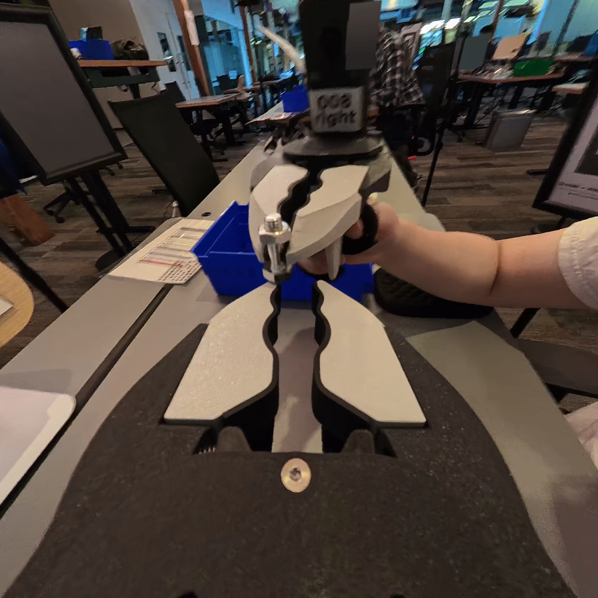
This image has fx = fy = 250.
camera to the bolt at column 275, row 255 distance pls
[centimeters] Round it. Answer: Around 11 centimeters.
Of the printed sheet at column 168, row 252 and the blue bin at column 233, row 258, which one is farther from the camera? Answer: The printed sheet.
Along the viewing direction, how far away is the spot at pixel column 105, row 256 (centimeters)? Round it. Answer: Around 186 centimeters.
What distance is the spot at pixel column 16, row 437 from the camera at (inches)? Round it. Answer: Around 12 inches.
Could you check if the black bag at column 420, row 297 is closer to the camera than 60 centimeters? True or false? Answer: True.
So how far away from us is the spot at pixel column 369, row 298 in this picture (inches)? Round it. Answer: Around 17 inches.
